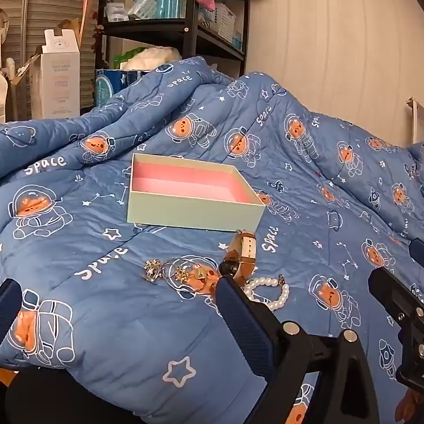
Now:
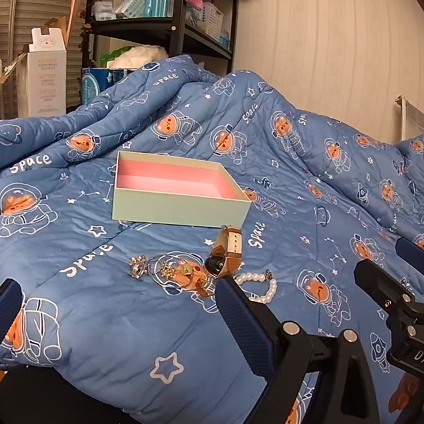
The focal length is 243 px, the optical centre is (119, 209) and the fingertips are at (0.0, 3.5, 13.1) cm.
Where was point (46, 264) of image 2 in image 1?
[60, 267]
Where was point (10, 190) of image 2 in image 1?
[24, 191]
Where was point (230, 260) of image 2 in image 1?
[244, 265]
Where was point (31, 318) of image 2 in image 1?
[44, 320]
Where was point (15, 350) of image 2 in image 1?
[27, 352]
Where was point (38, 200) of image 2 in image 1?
[53, 203]
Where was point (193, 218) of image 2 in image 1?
[208, 222]
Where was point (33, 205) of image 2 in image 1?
[48, 207]
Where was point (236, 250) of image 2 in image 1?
[250, 255]
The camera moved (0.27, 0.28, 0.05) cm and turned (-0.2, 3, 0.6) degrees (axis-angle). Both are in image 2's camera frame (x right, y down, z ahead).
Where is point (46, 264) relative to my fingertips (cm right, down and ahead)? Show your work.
In image 1: (60, 267)
Lens distortion: small
With the camera's turn undone = (60, 267) rotated by (0.2, -3, -0.6) degrees = (47, 268)
Disparity in y = 268 - 264 = 4 px, too small to triangulate
Estimated depth: about 24.3 cm
Right of the camera: about -7.6 cm
Down from the camera: about 5.8 cm
Offset = (right, down, depth) - fingertips = (-7.6, 5.8, 24.3) - (0.0, 3.5, 13.1) = (-7.6, 2.3, 11.2) cm
Would closing now pinch that exact spot? no
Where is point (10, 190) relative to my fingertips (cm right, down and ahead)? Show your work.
In image 1: (24, 191)
Lens distortion: small
With the camera's turn undone = (24, 191) rotated by (0.2, -3, -0.6) degrees = (9, 191)
Disparity in x = 9 - 10 = -1 px, too small to triangulate
Estimated depth: about 32.3 cm
Right of the camera: about -15.6 cm
Down from the camera: about -2.7 cm
Offset = (right, down, depth) - fingertips = (-15.6, -2.7, 32.3) - (0.0, 3.5, 13.1) = (-15.6, -6.2, 19.2) cm
Would closing now pinch that exact spot? no
